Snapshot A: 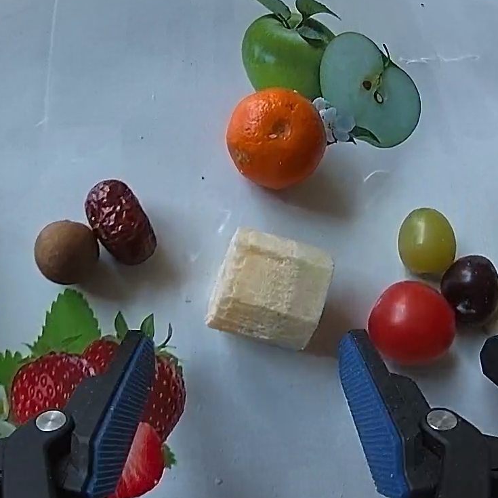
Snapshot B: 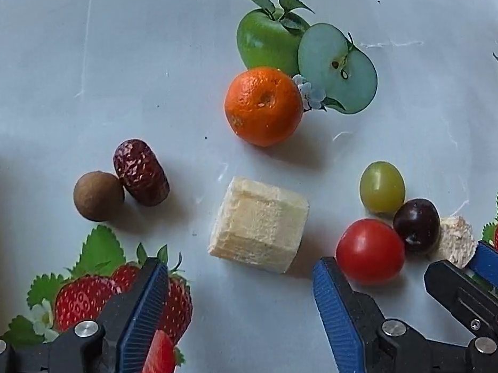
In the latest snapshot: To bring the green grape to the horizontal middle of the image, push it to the left.
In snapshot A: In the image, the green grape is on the right.
